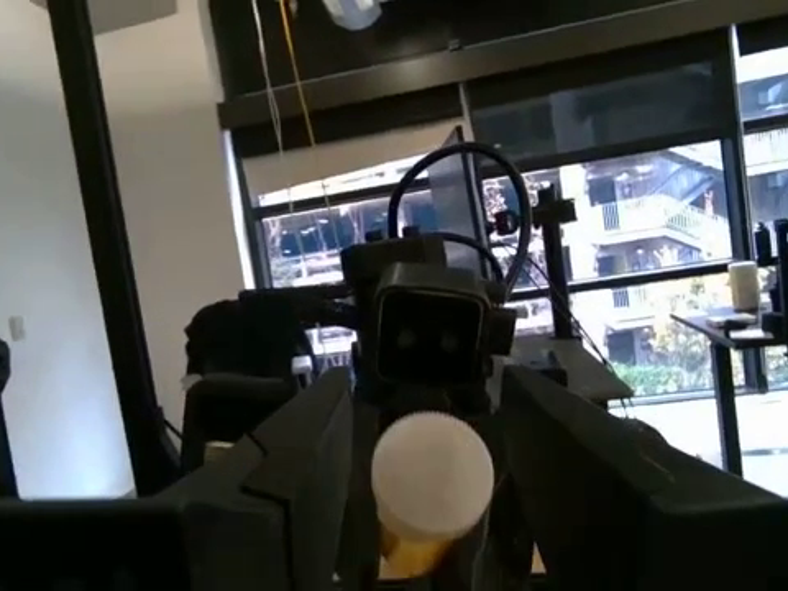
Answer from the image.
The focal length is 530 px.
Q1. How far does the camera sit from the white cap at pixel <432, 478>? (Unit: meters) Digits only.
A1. 0.112

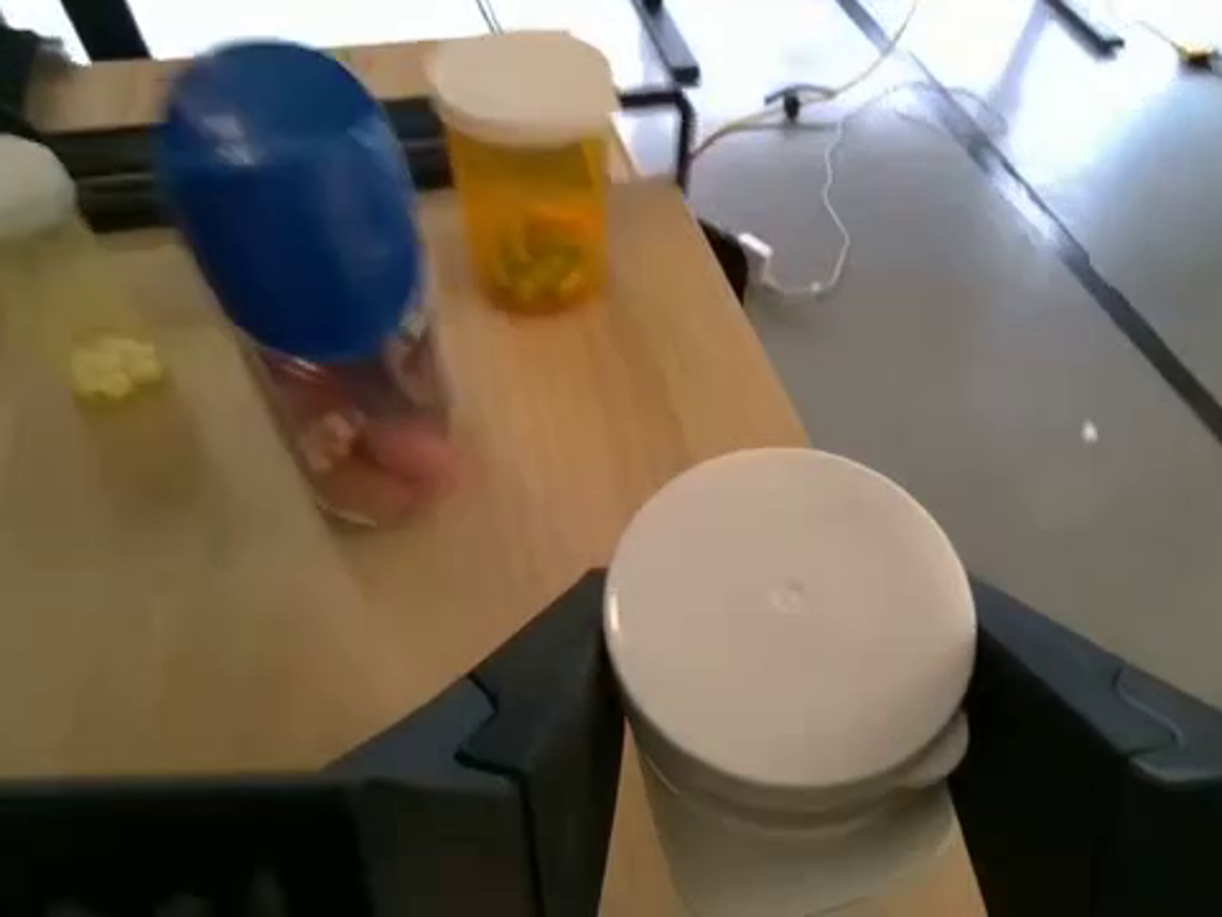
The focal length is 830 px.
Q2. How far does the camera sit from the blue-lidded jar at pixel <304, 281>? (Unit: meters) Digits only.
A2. 0.138

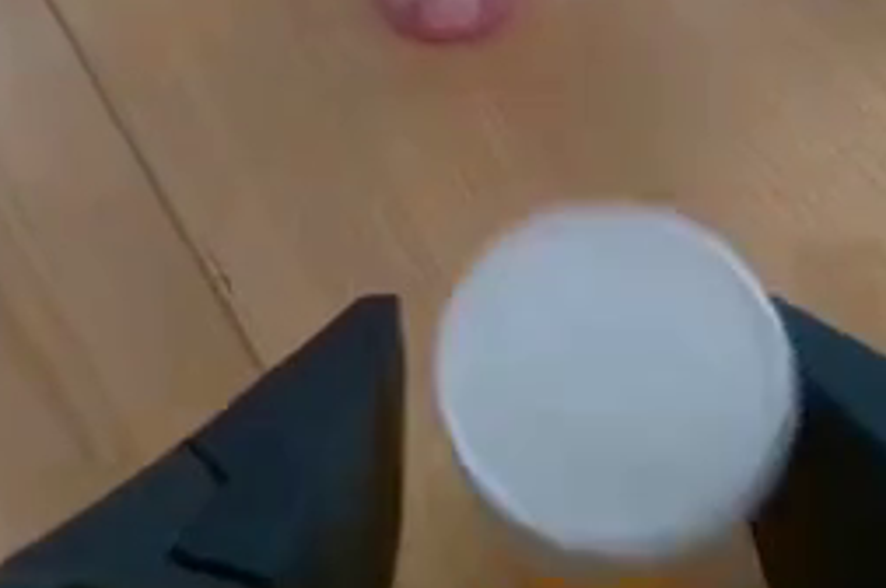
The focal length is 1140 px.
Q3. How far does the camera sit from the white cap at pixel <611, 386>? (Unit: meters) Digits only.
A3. 0.083

